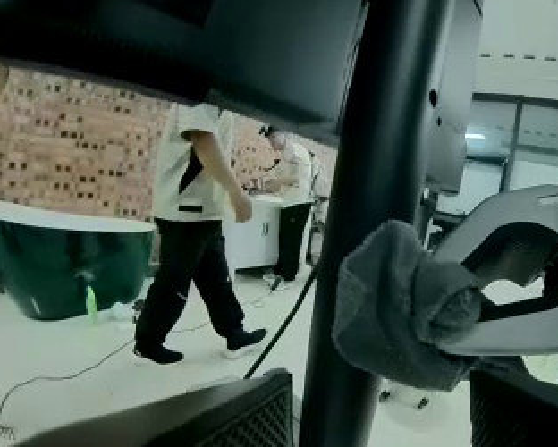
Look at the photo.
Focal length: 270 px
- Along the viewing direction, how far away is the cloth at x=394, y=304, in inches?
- 3.9in
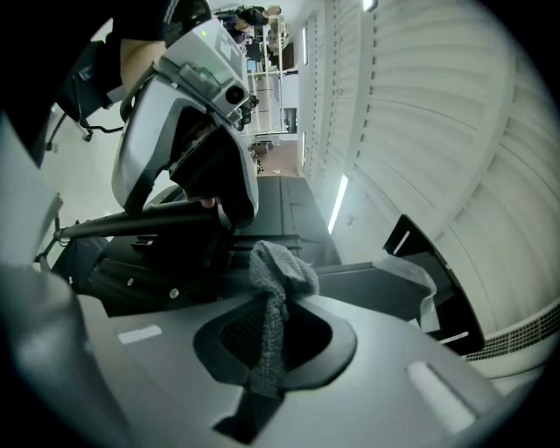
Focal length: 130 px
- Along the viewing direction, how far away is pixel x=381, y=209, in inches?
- 59.6in
